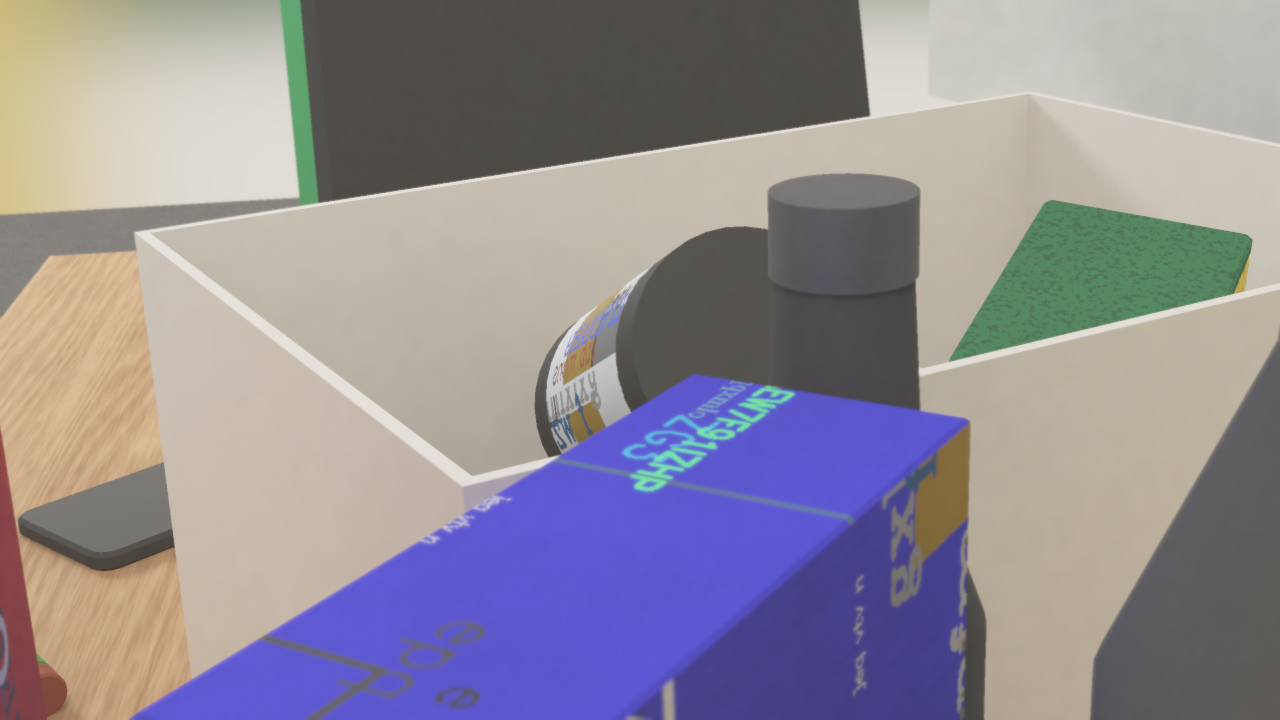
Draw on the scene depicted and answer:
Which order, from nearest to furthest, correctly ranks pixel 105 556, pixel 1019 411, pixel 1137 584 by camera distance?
pixel 1137 584
pixel 1019 411
pixel 105 556

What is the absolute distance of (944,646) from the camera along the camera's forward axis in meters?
0.326

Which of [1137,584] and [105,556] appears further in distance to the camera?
[105,556]

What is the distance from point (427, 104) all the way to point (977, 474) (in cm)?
73.7

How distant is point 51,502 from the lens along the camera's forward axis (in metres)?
0.804

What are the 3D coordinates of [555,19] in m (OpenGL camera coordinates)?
(-0.053, 0.214, -1.150)

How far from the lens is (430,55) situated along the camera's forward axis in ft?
3.730

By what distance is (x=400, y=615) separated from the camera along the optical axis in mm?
256

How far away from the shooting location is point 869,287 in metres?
0.352

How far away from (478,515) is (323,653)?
0.048 metres

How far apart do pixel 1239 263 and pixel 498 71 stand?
64.4 centimetres

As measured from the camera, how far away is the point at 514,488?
29.8 cm

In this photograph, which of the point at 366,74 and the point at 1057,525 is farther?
the point at 366,74

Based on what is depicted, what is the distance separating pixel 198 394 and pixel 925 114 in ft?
1.077

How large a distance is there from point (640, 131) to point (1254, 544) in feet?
3.076

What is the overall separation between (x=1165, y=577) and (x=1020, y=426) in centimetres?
21.0

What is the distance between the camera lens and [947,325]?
77.9 centimetres

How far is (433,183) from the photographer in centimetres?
113.3

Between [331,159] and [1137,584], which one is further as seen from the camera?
[331,159]

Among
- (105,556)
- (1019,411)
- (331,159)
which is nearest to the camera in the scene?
(1019,411)

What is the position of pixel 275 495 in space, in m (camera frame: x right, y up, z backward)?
(-0.102, -0.038, -0.510)

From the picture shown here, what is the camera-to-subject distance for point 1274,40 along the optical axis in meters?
4.749

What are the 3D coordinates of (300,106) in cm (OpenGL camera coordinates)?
(-55.5, 41.4, -298.7)
